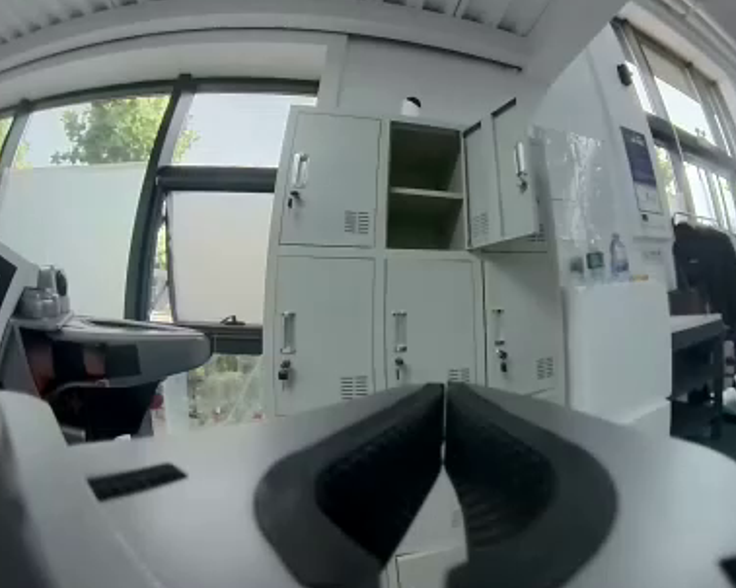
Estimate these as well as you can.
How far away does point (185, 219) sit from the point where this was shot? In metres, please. roughly 1.60 m
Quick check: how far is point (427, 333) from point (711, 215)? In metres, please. roughly 3.67 m
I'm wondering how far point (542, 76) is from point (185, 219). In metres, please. roughly 2.35 m
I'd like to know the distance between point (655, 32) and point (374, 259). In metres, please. roughly 4.91 m
